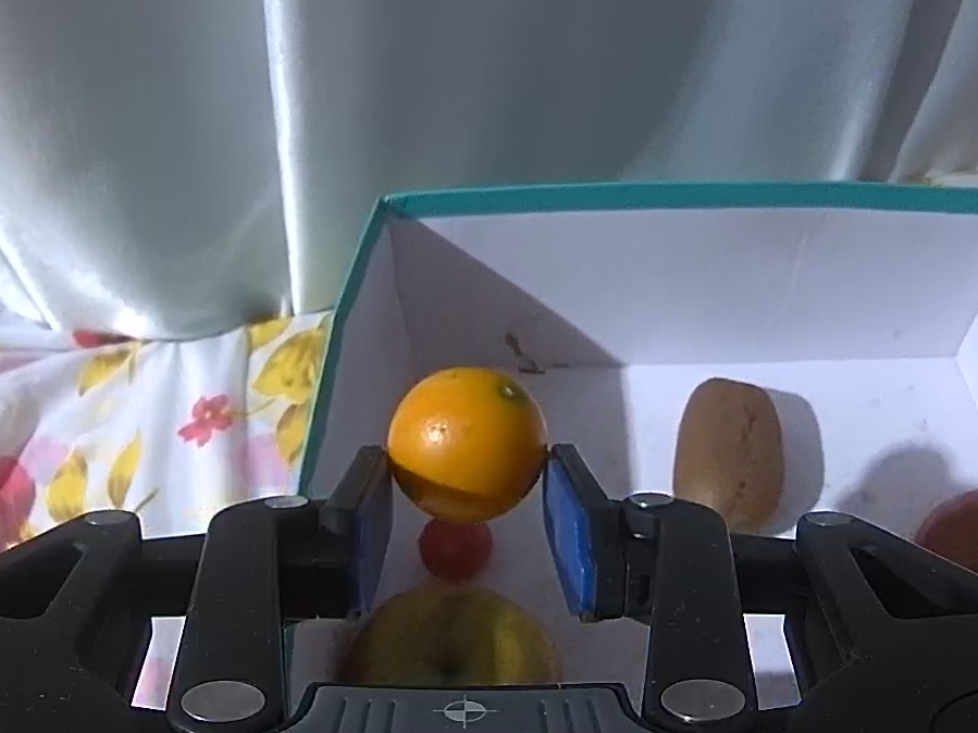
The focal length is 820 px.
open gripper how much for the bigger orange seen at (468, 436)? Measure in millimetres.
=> Roughly 27 millimetres.
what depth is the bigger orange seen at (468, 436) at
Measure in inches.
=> Maybe 5.2 inches.
